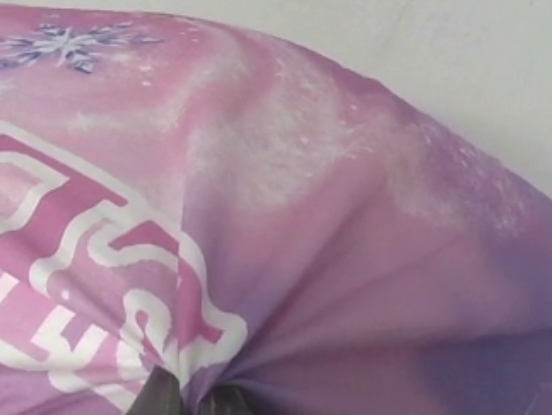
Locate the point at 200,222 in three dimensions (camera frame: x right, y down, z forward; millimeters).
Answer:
(-18, 3, 152)

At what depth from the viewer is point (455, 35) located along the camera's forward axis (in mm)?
615

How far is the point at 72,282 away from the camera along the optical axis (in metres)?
0.136

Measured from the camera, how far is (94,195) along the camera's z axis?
15.7cm

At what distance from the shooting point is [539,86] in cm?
57.6

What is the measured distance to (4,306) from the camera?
0.139 m

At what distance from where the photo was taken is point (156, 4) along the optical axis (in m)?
0.717

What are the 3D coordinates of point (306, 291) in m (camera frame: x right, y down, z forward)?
(0.007, 0.020, 0.159)

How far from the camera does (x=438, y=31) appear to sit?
2.039 ft

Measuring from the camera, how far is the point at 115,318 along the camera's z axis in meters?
0.131

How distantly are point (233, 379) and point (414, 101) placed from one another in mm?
501

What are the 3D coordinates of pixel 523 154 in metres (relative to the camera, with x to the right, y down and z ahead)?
(0.192, -0.040, 0.553)

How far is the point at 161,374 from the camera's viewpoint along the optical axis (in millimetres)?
121
